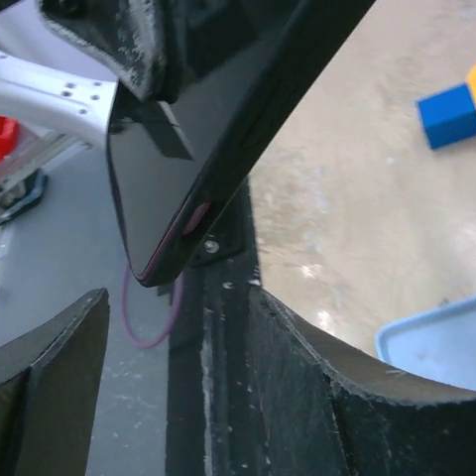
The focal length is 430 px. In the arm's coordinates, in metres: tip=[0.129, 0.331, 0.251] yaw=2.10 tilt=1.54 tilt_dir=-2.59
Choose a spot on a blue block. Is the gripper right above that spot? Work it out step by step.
Blue block: at (450, 119)
Going straight down, the gripper lands at: (384, 461)
Offset right in the picture ≈ 0.135 m
Offset up in the picture ≈ 0.217 m
Picture right, in the arm's axes = (cos(yaw), sin(yaw)) = (cos(2.10), sin(2.10)) = (-0.505, 0.863)
Picture up, in the arm's axes = (-sin(yaw), cos(yaw)) = (-0.863, -0.505)
Move = offset right × picture right + offset up × picture up = 0.135 × (-0.505, 0.863) + 0.217 × (-0.863, -0.505) = (-0.255, 0.007) m
Goal = tip + move = (0.129, 0.331) + (-0.255, 0.007) = (-0.126, 0.338) m
Length of the move = √((-0.255)² + 0.007²) = 0.255 m
Lined up (within 0.02 m)? 0.255 ≥ 0.02, so no
